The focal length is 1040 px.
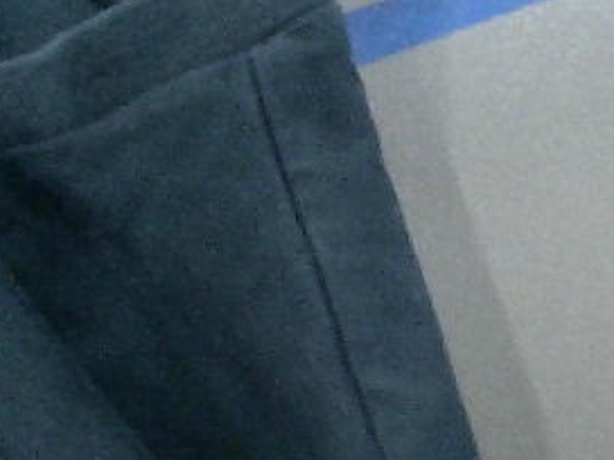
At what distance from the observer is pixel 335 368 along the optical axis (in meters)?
0.160

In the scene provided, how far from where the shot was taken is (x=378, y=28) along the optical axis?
182 mm

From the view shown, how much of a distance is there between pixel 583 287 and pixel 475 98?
3.7 centimetres

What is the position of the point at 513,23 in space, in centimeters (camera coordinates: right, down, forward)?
(3.5, -3.4, 17.7)

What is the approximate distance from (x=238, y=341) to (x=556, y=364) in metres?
0.051

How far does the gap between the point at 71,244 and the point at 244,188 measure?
0.033 meters

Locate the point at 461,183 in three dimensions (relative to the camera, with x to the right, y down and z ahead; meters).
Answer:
(0.025, -0.008, 0.172)

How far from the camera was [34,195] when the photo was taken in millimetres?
180

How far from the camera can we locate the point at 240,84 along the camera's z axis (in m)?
0.168

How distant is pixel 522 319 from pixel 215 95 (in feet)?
0.197

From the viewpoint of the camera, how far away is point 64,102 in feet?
0.581

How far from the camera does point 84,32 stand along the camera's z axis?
0.176 meters

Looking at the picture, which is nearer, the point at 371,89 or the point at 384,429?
the point at 384,429

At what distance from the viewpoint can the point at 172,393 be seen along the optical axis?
0.171m

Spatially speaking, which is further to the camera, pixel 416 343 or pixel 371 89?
pixel 371 89

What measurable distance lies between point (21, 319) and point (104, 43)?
4.6cm

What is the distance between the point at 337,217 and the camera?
16.3 centimetres

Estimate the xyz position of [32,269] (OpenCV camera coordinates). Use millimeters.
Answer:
(-46, 7, 180)

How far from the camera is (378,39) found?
182mm
